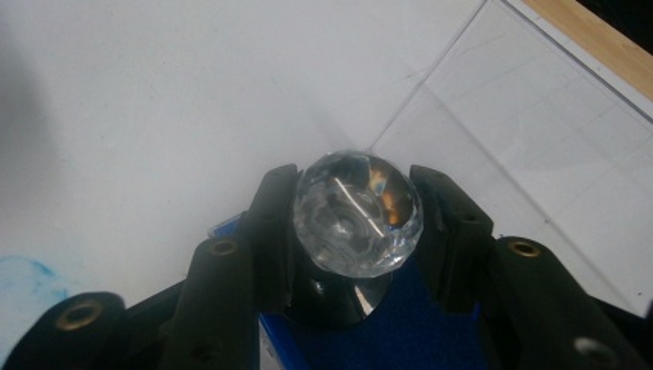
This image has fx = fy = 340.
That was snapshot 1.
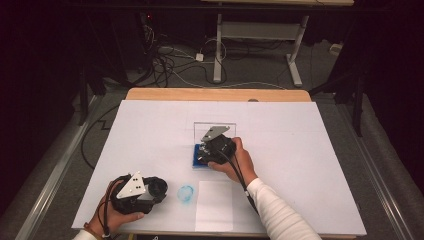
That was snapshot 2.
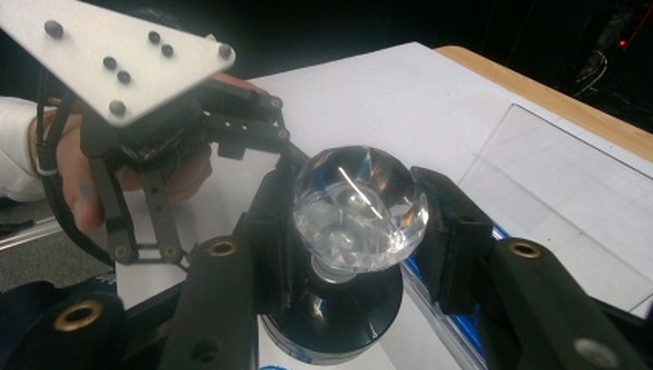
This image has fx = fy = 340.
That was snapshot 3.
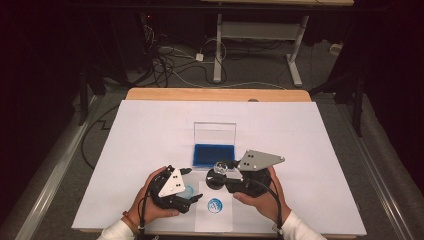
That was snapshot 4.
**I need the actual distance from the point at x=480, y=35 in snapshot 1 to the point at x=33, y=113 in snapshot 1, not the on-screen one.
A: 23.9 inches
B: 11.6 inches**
B

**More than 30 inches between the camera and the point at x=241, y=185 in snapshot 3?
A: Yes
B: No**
B

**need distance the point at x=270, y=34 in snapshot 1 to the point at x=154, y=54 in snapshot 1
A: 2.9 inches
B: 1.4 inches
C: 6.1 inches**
A

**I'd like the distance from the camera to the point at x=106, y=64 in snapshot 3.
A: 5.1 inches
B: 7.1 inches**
A

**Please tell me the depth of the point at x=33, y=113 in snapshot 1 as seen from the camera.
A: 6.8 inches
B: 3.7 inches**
A

